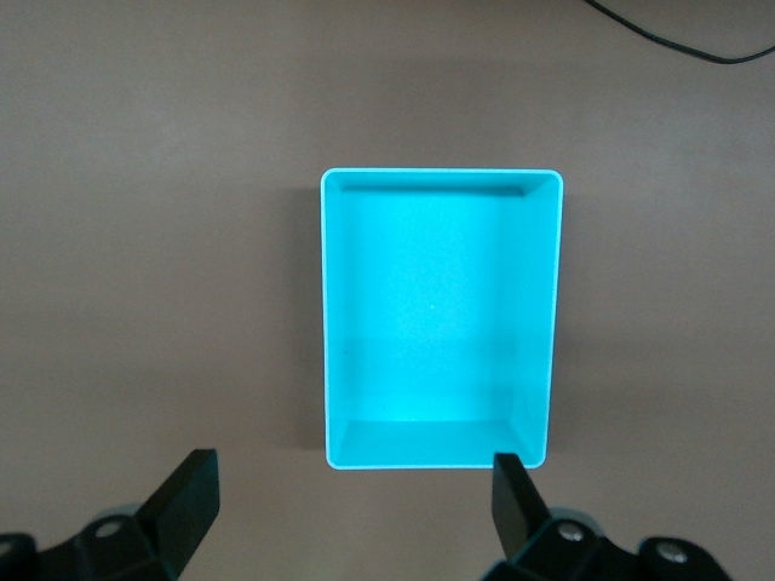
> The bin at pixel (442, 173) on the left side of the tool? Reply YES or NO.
NO
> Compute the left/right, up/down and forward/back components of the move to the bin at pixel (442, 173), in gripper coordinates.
6.5 cm to the right, 14.1 cm up, 31.4 cm forward
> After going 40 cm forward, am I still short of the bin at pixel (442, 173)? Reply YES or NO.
NO
